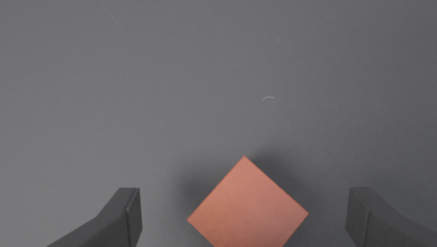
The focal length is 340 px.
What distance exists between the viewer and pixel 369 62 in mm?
193

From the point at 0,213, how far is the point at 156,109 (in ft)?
0.294

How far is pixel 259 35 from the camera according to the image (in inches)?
7.66

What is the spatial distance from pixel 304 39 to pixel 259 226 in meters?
0.113

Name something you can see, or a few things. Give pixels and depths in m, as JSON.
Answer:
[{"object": "cube", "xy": [247, 211], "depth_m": 0.136}]

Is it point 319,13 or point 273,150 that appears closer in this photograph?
point 273,150

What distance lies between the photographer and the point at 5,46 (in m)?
0.186

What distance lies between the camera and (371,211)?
11.4 centimetres

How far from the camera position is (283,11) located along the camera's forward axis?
0.654 feet

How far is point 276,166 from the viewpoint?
0.577 feet

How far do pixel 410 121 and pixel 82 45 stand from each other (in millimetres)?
184

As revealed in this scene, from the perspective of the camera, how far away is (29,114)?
177mm

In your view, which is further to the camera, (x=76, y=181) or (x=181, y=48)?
(x=181, y=48)

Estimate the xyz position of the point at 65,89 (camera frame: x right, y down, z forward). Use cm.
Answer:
(-8.1, -1.8, 18.1)

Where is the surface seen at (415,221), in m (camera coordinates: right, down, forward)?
(0.099, 0.049, 0.172)

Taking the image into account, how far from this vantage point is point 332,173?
177mm

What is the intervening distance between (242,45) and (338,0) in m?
0.066

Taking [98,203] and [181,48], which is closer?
[98,203]
